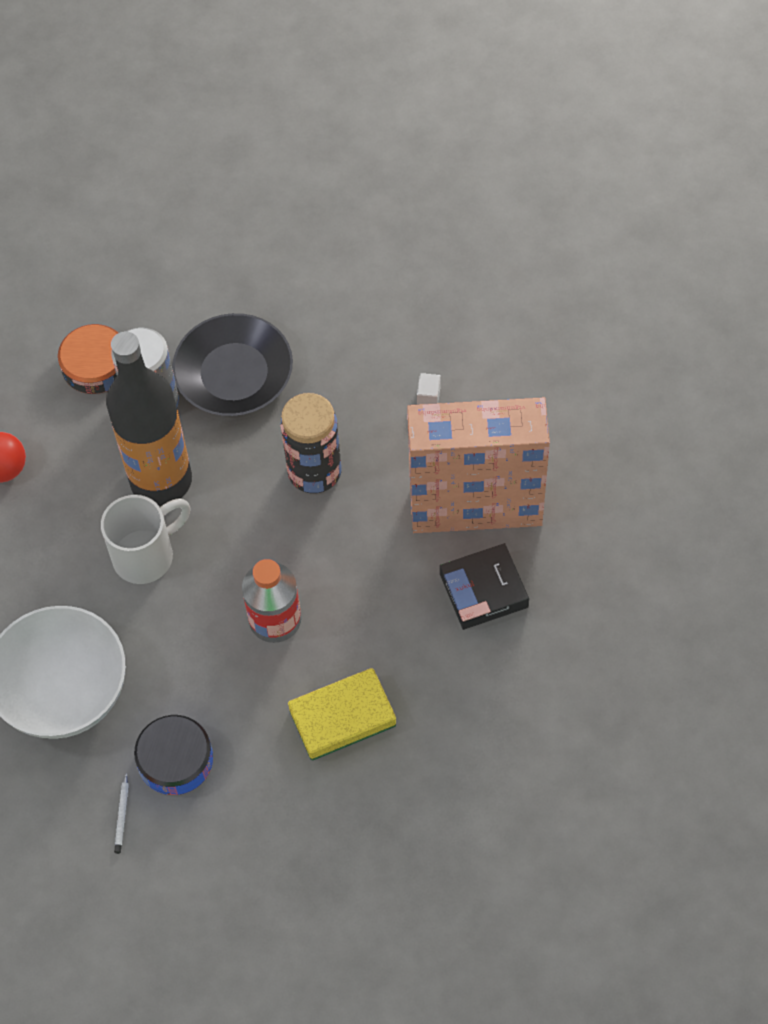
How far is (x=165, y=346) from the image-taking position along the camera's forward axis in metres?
2.341

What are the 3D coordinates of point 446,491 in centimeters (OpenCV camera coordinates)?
(7.1, -2.3, 226.2)

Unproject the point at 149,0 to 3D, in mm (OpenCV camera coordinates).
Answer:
(-324, -707, 2748)

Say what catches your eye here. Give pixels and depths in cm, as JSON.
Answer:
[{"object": "sponge", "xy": [342, 714], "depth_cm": 221.9}, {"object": "can", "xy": [173, 754], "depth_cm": 219.2}]

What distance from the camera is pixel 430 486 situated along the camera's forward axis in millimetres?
2250

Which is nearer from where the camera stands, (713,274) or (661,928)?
(661,928)

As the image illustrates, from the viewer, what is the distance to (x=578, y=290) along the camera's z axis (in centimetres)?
250.5

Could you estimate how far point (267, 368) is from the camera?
8.068 feet

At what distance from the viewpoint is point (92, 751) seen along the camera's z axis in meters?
2.234

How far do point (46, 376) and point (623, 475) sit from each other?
2.368 feet

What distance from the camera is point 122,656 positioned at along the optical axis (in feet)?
7.285

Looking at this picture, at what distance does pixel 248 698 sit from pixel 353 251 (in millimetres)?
625

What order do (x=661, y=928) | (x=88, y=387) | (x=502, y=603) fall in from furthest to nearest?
(x=88, y=387), (x=502, y=603), (x=661, y=928)

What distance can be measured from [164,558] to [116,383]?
232 mm

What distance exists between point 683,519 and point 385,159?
643 millimetres

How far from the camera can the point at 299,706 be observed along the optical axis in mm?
2225

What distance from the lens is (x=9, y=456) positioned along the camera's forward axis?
7.736ft

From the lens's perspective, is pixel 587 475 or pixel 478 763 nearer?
pixel 478 763
